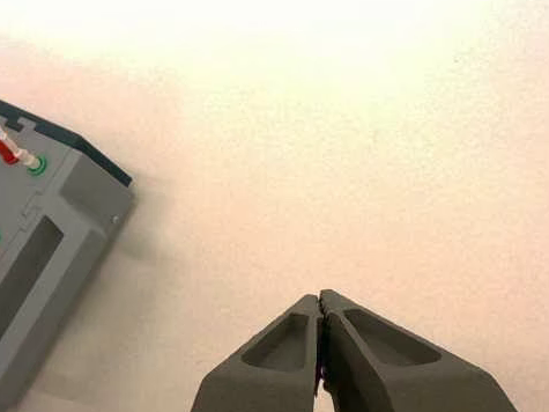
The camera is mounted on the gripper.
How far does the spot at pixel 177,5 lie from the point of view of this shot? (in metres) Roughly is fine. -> Roughly 0.48 m.
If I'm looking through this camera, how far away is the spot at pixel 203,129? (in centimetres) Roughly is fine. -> 42 cm or so.
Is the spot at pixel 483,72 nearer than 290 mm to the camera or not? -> No
